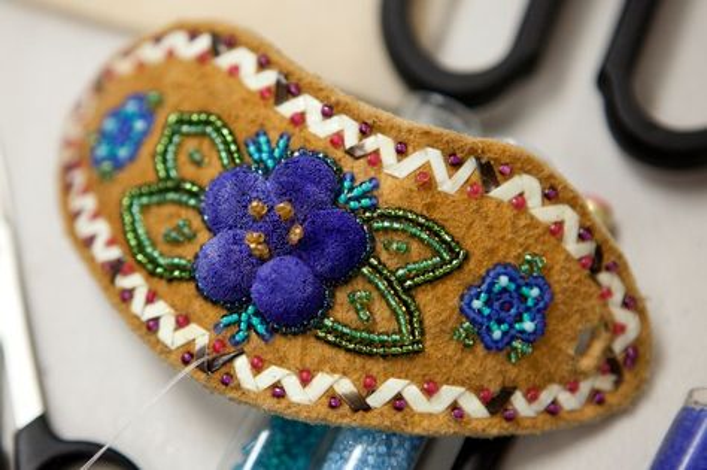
Query: how wide would u say the blue beaded flower @ (276, 240) is
Answer in millimetres. No need to be exact.
Result: 27mm
Query: will need to grip the green beaded leaf @ (385, 337), how wide is it
Answer in millimetres. No need to be exact.
Result: 14mm
Query: Set the gripper width for the oval hide barrette @ (343, 248): how wide is it? Answer in millimetres. No need to be exact.
Result: 54mm
Query: Looking at this picture, how long is the oval hide barrette @ (343, 248)? Answer in millimetres. No need to be exact.
Result: 108mm
